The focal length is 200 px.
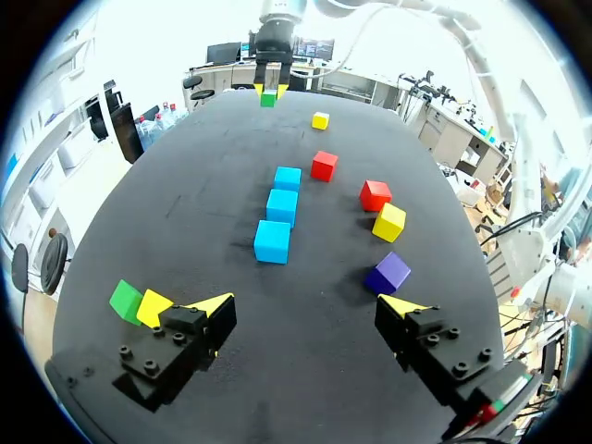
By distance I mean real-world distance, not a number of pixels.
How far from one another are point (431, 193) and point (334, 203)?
0.209 meters

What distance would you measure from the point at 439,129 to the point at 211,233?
208.2cm

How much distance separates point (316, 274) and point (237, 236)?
3.75 inches

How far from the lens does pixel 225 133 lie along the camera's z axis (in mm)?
350

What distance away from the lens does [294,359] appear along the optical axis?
5.36 inches

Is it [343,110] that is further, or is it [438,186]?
[343,110]

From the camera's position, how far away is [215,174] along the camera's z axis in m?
0.267

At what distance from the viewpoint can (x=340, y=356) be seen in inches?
5.54

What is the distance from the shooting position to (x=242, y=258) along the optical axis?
0.625 ft

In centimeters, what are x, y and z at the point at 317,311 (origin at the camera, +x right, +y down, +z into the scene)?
(1.2, 7.8, 16.6)

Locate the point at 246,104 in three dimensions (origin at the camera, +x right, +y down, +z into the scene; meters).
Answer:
(-0.175, -0.366, 0.481)

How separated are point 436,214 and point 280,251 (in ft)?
0.871

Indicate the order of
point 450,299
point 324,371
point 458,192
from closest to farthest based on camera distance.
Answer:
point 324,371 < point 450,299 < point 458,192

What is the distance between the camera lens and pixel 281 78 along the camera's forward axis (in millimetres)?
313

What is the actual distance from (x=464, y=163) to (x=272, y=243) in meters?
2.411

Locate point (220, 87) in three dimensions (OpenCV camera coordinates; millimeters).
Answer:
(-1393, -2292, 2387)

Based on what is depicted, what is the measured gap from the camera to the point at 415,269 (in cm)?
20.4

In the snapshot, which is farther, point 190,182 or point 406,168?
point 406,168

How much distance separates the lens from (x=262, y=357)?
0.134m

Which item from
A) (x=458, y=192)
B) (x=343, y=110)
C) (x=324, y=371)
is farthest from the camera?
(x=458, y=192)

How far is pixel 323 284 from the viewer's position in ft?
0.603

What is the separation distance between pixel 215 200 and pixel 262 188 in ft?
0.217

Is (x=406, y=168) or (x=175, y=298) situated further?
(x=406, y=168)
